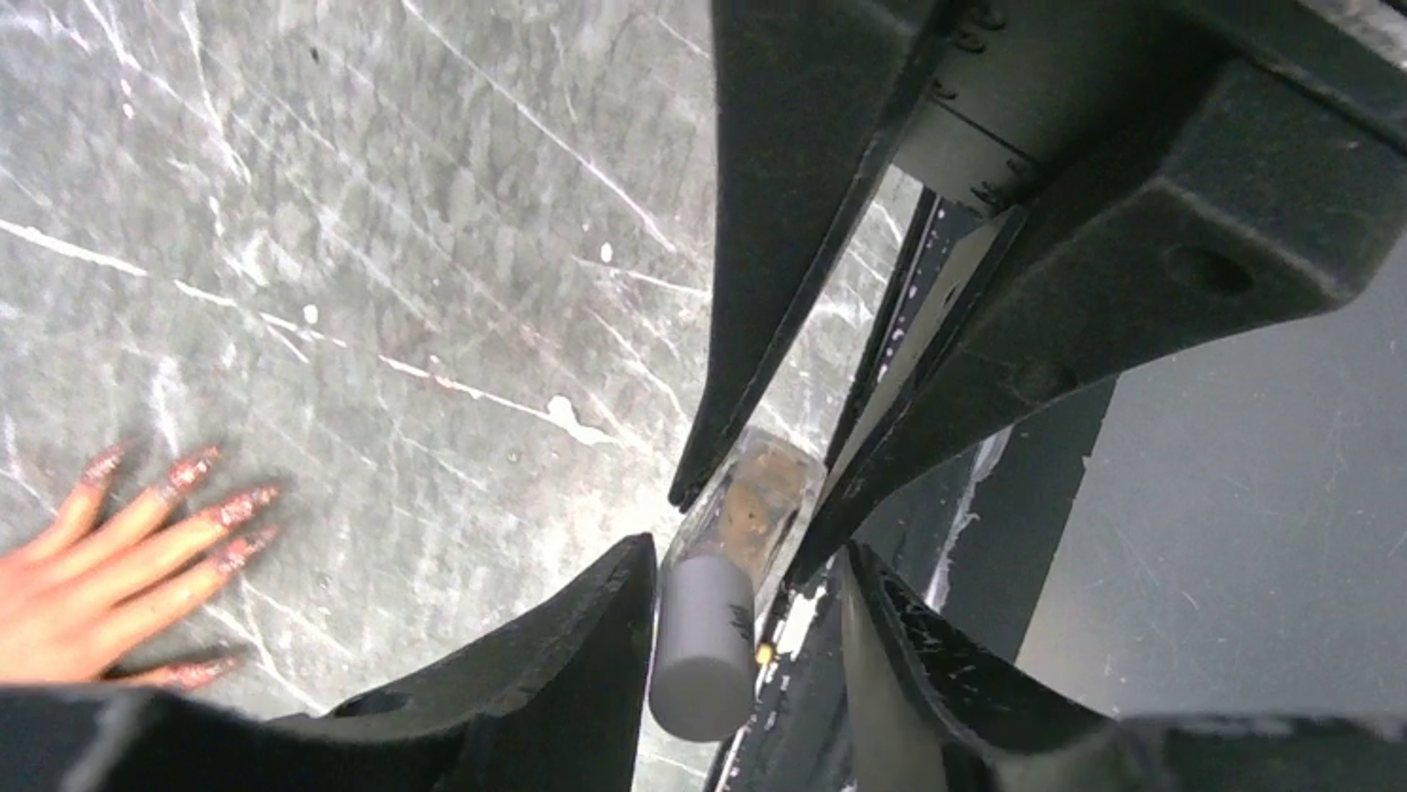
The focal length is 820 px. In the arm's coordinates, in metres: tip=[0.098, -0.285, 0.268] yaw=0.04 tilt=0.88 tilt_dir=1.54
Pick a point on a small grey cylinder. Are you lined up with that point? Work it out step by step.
Small grey cylinder: pixel (700, 688)
Where the gripper would land if lowered straight down: (726, 490)
Error right in the image: about -0.009 m
Error up in the image: about -0.018 m
Image right, in the arm's axes = (cos(yaw), sin(yaw)) = (cos(0.04), sin(0.04)) = (0.999, 0.040)
Image up, in the arm's axes = (-sin(yaw), cos(yaw)) = (-0.040, 0.999)
Move = error right * image right + error up * image up = -0.009 * (0.999, 0.040) + (-0.018) * (-0.040, 0.999) = (-0.008, -0.018) m
Goal = tip + move = (0.098, -0.285) + (-0.008, -0.018) = (0.090, -0.303) m
Length of the move = sqrt((-0.008)^2 + (-0.018)^2) = 0.01970 m
Lined up (within 0.02 m)? 0.01970 < 0.02, so yes
